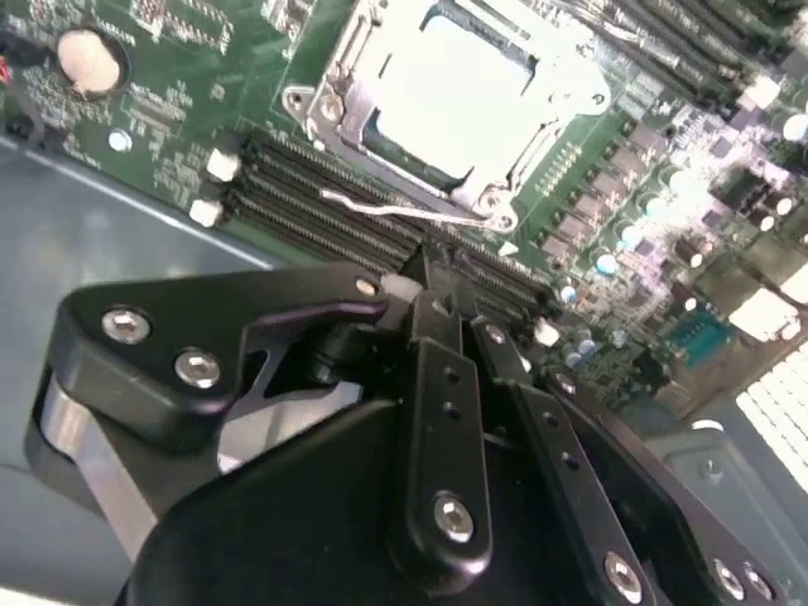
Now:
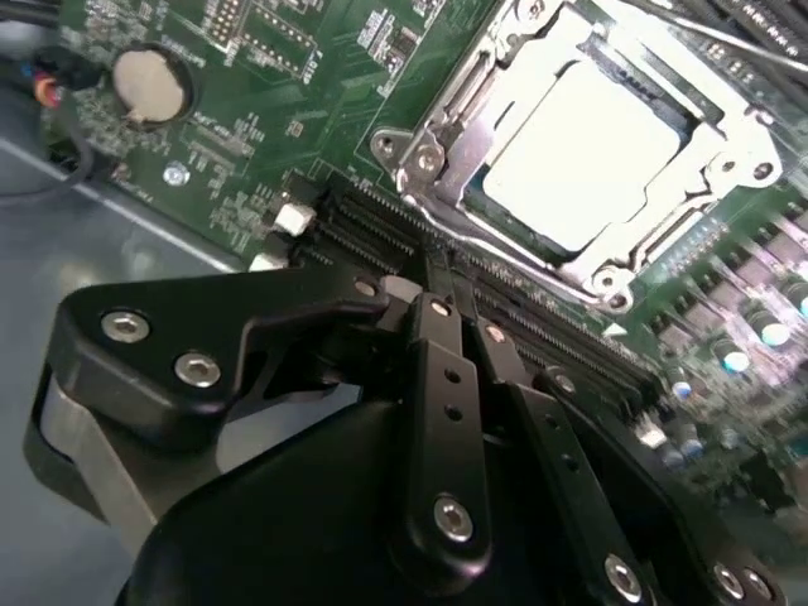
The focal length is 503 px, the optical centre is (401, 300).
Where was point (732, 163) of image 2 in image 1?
[569, 94]
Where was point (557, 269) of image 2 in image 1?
[449, 196]
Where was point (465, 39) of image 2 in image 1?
[346, 6]
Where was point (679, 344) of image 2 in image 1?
[559, 252]
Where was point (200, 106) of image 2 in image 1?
[134, 78]
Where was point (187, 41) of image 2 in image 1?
[118, 21]
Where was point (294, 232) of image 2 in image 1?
[225, 179]
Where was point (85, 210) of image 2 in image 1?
[39, 175]
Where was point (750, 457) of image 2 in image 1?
[639, 354]
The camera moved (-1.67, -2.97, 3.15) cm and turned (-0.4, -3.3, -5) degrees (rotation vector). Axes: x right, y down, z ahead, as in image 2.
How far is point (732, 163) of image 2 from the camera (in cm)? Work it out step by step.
Same point in image 1: (569, 94)
Lens distortion: small
Without the rotation = (569, 94) rotated by (0.4, 3.3, 5) degrees = (620, 102)
Parallax in x = 620 - 732 = -112 px
Pixels from centre = 620 - 401 = 219 px
Depth = (focal length × move right - pixels from centre × move ahead) / parallax = (503 × (-1.67) - 219 × 3.15) / (-112) = (-840.01 - 689.85) / (-112) = -1529.86 / (-112) = 13.7 cm
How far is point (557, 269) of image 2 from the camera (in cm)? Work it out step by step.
Same point in image 1: (449, 196)
Lens distortion: small
Without the rotation = (449, 196) rotated by (0.4, 3.3, 5) degrees = (488, 197)
Parallax in y = 197 - 269 = -72 px
Pixels from centre = 197 - 300 = -103 px
Depth = (focal length × move down - pixels from centre × move ahead) / parallax = (503 × (-2.97) - (-103) × 3.15) / (-72) = (-1493.91 - (-324.45)) / (-72) = -1169.46 / (-72) = 16.2 cm
